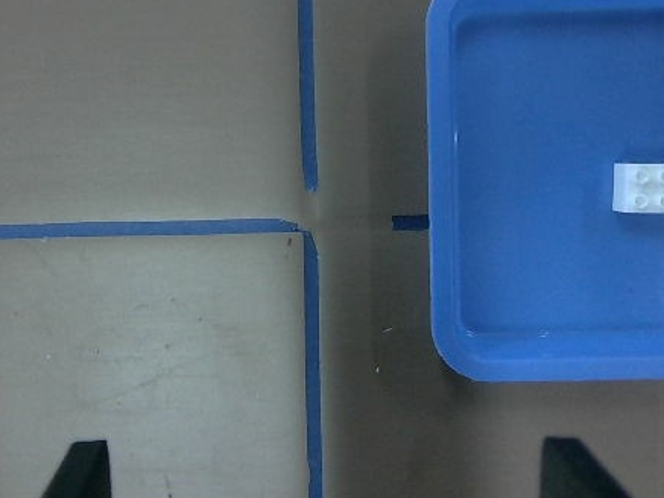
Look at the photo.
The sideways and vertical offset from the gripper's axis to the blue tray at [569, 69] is 18 cm to the right and 11 cm up.
